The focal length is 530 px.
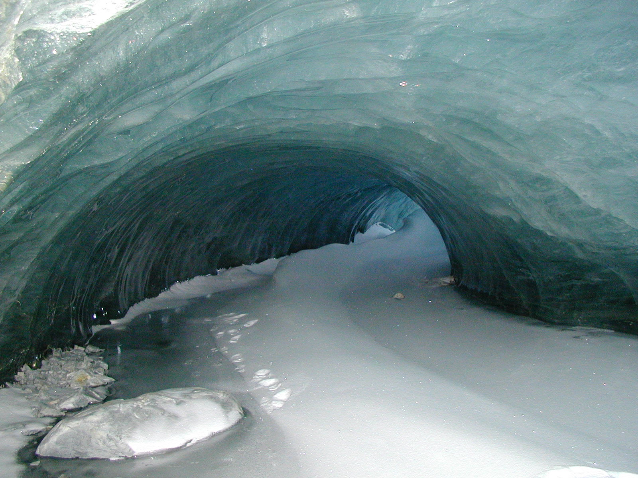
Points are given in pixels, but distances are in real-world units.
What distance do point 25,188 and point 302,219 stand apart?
1054cm

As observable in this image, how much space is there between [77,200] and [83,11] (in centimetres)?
221

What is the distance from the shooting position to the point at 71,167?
15.3 ft

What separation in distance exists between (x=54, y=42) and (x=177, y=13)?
0.82 metres

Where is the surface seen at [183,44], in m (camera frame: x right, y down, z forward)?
(-1.02, -1.47, 3.98)

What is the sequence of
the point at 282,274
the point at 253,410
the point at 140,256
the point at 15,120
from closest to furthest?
the point at 15,120, the point at 253,410, the point at 140,256, the point at 282,274

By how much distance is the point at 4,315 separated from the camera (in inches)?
205

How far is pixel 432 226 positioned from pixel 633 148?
44.0 feet

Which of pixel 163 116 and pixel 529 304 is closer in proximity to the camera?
pixel 163 116

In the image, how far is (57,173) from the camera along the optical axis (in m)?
4.46

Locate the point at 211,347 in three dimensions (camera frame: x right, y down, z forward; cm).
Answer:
(-140, 142, 695)

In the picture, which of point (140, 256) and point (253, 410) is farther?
point (140, 256)

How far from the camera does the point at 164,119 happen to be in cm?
508

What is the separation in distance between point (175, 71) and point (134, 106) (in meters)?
0.47

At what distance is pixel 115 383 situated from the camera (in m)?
5.62

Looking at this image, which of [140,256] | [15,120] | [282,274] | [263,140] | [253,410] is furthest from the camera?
[282,274]

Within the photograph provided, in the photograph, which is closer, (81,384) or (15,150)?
(15,150)

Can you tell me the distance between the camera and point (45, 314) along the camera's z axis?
20.2 feet

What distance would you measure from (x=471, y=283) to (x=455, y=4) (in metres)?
6.12

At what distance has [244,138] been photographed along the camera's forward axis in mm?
6566

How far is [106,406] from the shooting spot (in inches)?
170

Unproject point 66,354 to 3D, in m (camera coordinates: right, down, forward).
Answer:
(-3.08, 1.42, 6.48)

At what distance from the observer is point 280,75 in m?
4.88
